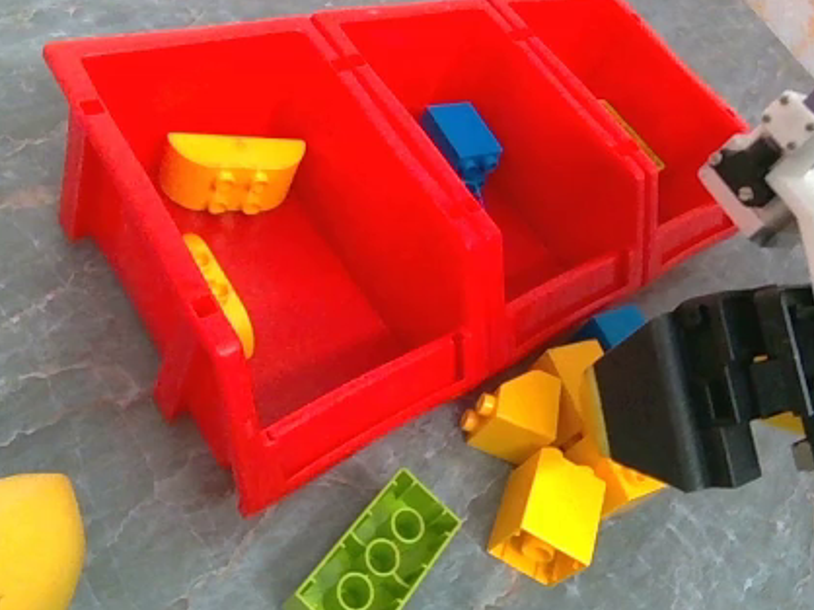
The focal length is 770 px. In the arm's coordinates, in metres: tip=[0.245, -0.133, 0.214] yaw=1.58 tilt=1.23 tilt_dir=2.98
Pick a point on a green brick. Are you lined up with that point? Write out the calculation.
Green brick: at (347, 603)
Where the gripper would land if lowered straight down: below the picture
Gap right in the picture ≈ 0.049 m
Gap up in the picture ≈ 0.046 m
Picture right, in the arm's axes = (cos(yaw), sin(yaw)) = (cos(1.58), sin(1.58)) = (-0.009, 1.000)
Picture up, in the arm's axes = (-sin(yaw), cos(yaw)) = (-1.000, -0.009)
Move = gap right * picture right + gap up * picture up = 0.049 * (-0.009, 1.000) + 0.046 * (-1.000, -0.009) = (-0.046, 0.049) m
New position = tip + move = (0.245, -0.133) + (-0.046, 0.049) = (0.199, -0.084) m
Length of the move = sqrt((-0.046)^2 + 0.049^2) = 0.067 m
Lined up (within 0.02 m)? 0.067 >= 0.02, so no
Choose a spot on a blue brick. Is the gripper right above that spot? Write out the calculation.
Blue brick: at (456, 127)
Where the gripper would land if lowered straight down: below the picture
Gap right in the picture ≈ 0.081 m
Gap up in the picture ≈ 0.288 m
Picture right, in the arm's axes = (cos(yaw), sin(yaw)) = (cos(1.58), sin(1.58)) = (-0.009, 1.000)
Picture up, in the arm's axes = (-sin(yaw), cos(yaw)) = (-1.000, -0.009)
Move = gap right * picture right + gap up * picture up = 0.081 * (-0.009, 1.000) + 0.288 * (-1.000, -0.009) = (-0.289, 0.078) m
New position = tip + move = (0.245, -0.133) + (-0.289, 0.078) = (-0.044, -0.055) m
Length of the move = sqrt((-0.289)^2 + 0.078^2) = 0.299 m
Lined up (within 0.02 m)? 0.299 >= 0.02, so no
